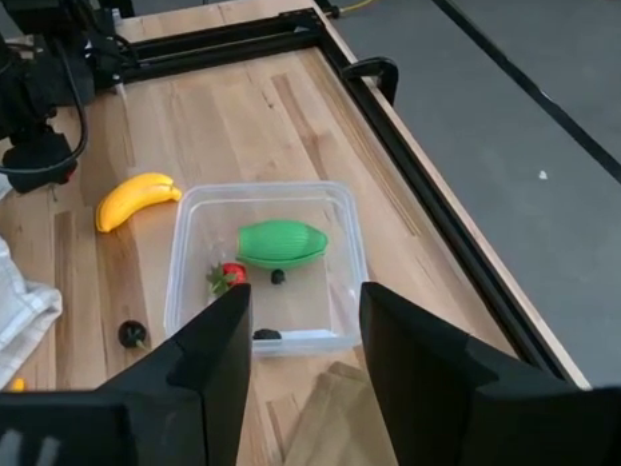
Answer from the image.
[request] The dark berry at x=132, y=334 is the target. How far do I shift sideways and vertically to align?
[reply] It needs 13.7 cm to the left and 17.6 cm down.
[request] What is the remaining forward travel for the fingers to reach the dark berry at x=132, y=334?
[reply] Close to 23.9 cm.
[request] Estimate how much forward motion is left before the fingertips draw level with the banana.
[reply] The banana is 37.0 cm ahead.
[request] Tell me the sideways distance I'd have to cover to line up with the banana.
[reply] Looks like 14.8 cm to the left.
